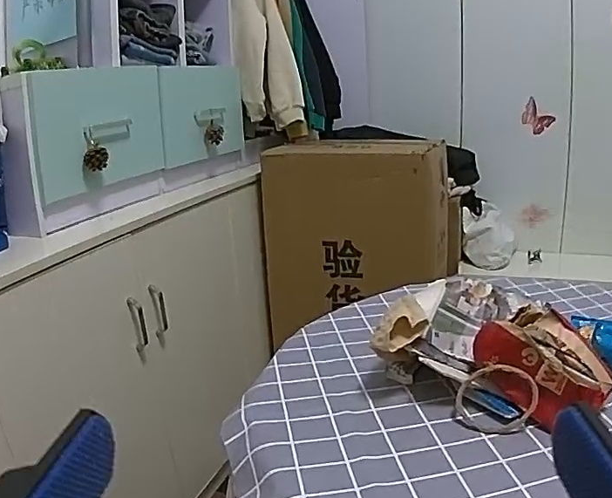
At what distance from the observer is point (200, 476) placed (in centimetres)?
120.1

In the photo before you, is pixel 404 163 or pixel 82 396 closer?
pixel 82 396

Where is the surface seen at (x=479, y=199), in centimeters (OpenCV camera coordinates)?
(60.1, -17.4, 179.8)

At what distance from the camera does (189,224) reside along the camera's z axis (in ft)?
3.721

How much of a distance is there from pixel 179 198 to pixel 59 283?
0.393 metres

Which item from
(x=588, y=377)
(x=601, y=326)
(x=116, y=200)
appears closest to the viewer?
(x=588, y=377)

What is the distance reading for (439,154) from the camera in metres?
1.380

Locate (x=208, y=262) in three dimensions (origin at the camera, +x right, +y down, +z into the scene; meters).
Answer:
(-0.221, 0.029, 1.214)

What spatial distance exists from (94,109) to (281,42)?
689 millimetres

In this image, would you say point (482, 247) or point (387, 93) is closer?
point (482, 247)

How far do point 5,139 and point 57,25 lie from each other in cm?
33.0

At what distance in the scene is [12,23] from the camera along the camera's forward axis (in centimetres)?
108.4

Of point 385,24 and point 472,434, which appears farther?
point 385,24

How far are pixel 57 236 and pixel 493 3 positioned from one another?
61.81 inches

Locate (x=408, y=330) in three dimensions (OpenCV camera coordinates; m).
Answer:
(0.089, 0.071, 0.458)

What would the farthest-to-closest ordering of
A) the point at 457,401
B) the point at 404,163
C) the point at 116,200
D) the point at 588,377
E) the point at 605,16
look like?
the point at 605,16
the point at 404,163
the point at 116,200
the point at 457,401
the point at 588,377

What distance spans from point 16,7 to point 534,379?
1.310m

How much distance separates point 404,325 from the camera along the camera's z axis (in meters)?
0.459

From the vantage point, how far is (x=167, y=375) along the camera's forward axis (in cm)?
107.5

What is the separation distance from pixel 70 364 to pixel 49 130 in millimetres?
408

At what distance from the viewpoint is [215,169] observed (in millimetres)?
1375

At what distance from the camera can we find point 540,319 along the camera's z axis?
1.451ft

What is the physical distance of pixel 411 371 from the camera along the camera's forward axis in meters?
0.499
